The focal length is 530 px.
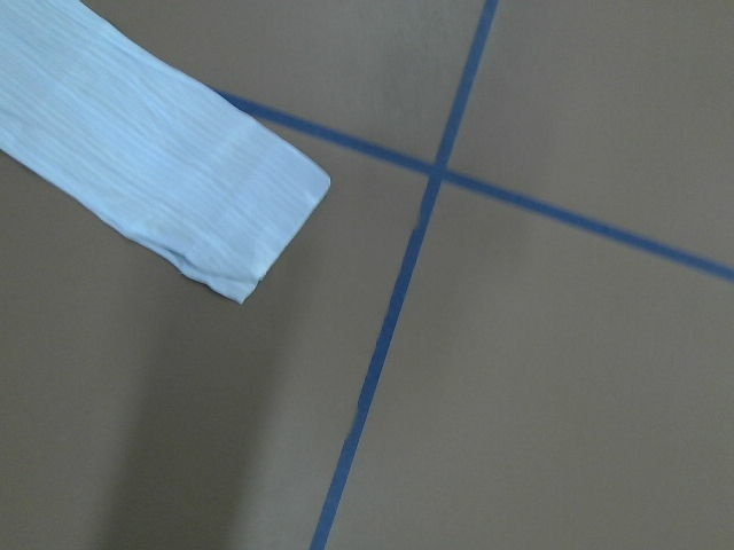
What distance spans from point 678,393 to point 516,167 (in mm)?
210

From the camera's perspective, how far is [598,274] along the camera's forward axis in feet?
1.321

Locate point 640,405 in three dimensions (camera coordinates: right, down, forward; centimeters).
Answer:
(20.4, 9.9, 39.7)

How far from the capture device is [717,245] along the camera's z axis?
1.351ft

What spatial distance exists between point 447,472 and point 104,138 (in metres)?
0.345

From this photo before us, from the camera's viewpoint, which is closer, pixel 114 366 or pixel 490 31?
pixel 114 366

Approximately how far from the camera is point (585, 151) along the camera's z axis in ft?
1.344

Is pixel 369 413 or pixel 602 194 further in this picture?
pixel 602 194

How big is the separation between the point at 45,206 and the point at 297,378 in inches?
8.57

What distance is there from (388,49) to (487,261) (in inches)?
7.02

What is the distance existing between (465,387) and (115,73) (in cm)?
34.4

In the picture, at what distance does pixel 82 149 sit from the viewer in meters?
0.379

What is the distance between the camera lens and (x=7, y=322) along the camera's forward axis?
36.7 centimetres

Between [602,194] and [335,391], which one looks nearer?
[335,391]

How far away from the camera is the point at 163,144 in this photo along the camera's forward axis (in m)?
0.385

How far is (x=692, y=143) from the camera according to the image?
1.367 ft

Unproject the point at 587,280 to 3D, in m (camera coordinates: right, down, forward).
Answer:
(0.166, 0.005, 0.402)

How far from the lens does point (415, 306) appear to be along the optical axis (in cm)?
39.0

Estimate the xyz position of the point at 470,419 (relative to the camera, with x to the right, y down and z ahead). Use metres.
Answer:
(0.075, 0.107, 0.386)

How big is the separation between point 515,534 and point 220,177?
0.335 meters

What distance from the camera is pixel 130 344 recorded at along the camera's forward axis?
1.221 ft
